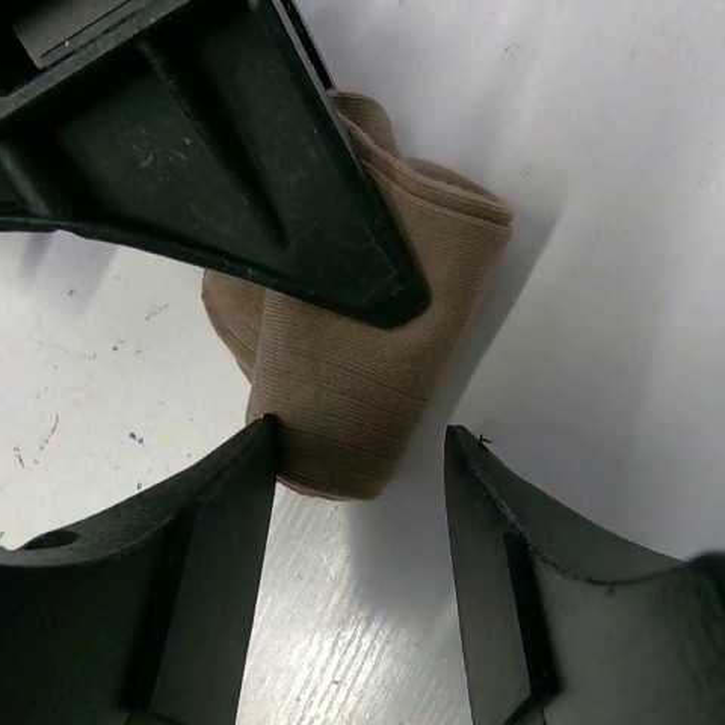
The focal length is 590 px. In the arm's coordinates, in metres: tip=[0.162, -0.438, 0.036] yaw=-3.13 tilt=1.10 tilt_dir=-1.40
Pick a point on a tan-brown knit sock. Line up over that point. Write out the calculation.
Tan-brown knit sock: pixel (348, 385)
Going straight down, the gripper lands at: (360, 436)
Offset right in the picture ≈ -0.002 m
Offset up in the picture ≈ 0.012 m
Picture right, in the arm's axes = (cos(yaw), sin(yaw)) = (cos(-3.13), sin(-3.13)) = (-1.000, -0.012)
Picture up, in the arm's axes = (-sin(yaw), cos(yaw)) = (0.012, -1.000)
Move = offset right × picture right + offset up × picture up = -0.002 × (-1.000, -0.012) + 0.012 × (0.012, -1.000) = (0.002, -0.012) m
Goal = tip + move = (0.162, -0.438) + (0.002, -0.012) = (0.164, -0.450) m
Length of the move = √(0.002² + (-0.012)²) = 0.012 m
Lined up before the move (within 0.02 m)? 0.012 < 0.02, so yes
